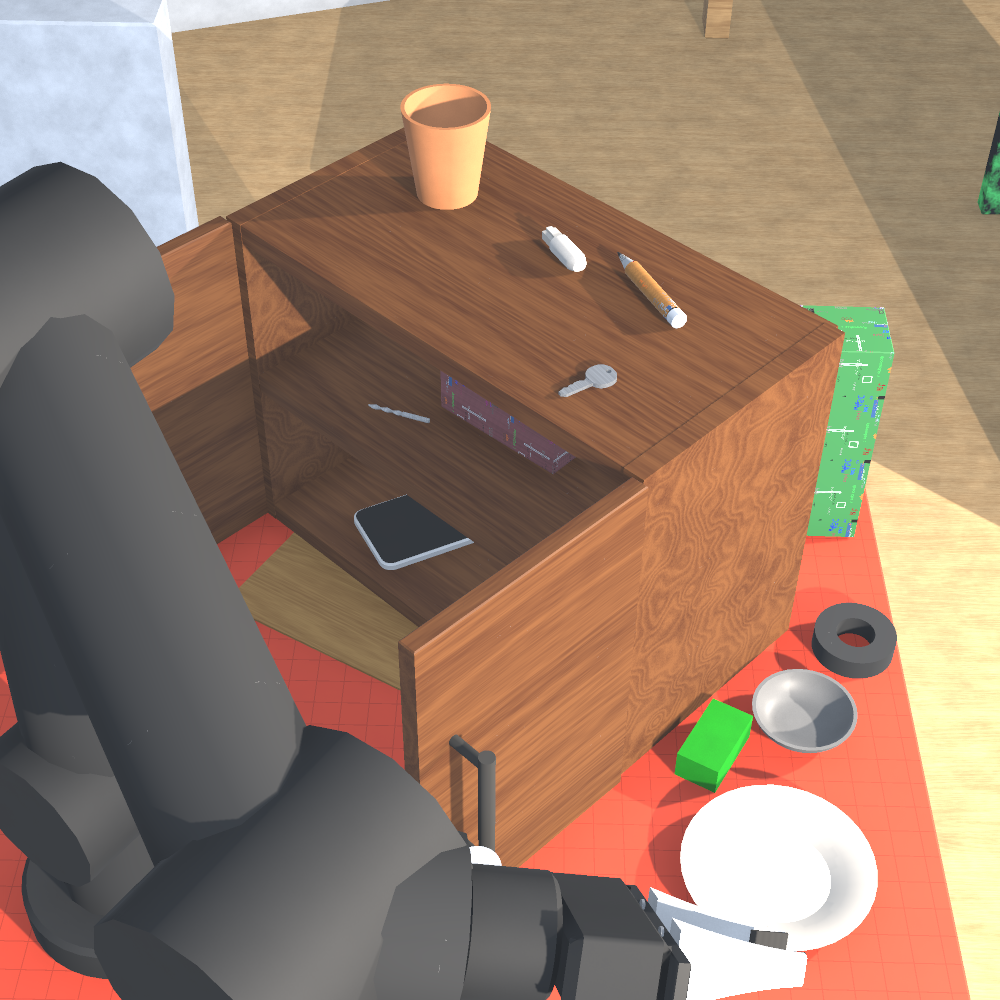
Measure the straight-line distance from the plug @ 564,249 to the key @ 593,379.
14 cm
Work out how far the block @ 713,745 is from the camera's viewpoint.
124 cm
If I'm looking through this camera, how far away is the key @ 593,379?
110 cm
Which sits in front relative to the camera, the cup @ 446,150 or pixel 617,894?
Pixel 617,894
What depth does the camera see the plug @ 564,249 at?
120 cm
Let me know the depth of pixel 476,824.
110 cm
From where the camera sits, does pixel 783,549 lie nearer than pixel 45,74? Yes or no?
Yes
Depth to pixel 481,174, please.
130 cm
